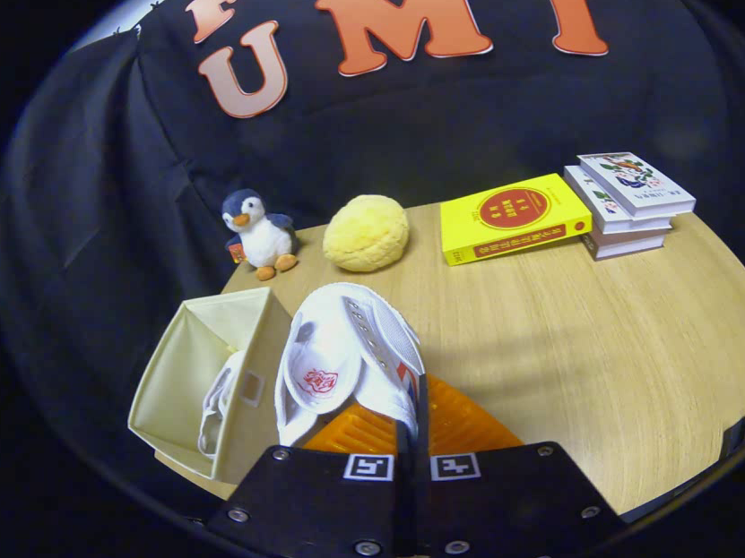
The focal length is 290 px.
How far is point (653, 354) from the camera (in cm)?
27.2
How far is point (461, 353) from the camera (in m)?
0.37
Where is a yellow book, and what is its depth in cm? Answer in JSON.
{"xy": [515, 217], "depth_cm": 48.7}
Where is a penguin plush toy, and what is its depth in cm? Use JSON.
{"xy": [264, 230], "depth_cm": 58.5}
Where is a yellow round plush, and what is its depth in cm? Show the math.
Pixel: (368, 230)
Edge pixels: (324, 233), (408, 233)
Apparent span = 408 - 324 = 84 px
Physical span ≈ 14.9 cm
Depth = focal length × physical span / apparent span = 290 × 14.9 / 84 = 51.4 cm
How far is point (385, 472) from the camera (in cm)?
6.1
